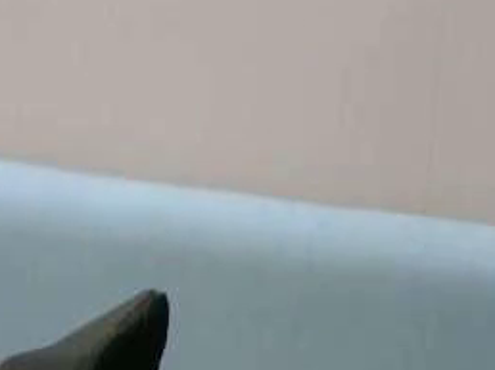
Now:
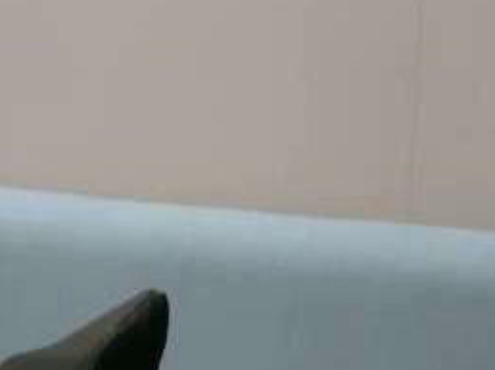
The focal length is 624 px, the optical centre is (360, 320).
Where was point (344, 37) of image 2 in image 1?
[359, 7]
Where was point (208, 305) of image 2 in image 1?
[206, 301]
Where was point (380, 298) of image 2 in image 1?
[398, 298]
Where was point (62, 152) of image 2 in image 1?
[40, 122]
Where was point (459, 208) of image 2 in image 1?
[479, 199]
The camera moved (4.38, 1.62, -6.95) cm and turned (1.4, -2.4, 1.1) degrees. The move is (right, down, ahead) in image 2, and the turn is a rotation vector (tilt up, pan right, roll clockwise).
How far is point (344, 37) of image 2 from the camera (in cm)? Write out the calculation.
Same point in image 1: (359, 7)
Lens distortion: small, but non-square pixels can throw off triangulation
Depth by eye: about 78.5 cm
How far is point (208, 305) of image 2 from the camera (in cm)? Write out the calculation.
Same point in image 1: (206, 301)
Lens distortion: small
With the camera's turn undone = (206, 301) rotated by (-1.4, 2.4, -1.1) degrees = (233, 319)
Parallax in x = 233 - 208 = 25 px
Pixels from centre = 233 - 360 = -127 px
Depth = (focal length * move right - pixels from centre * move ahead) / parallax = (624 * 4.38 - (-127) * (-6.95)) / 25 = (2733.12 - 882.65) / 25 = 1850.47 / 25 = 74.0 cm
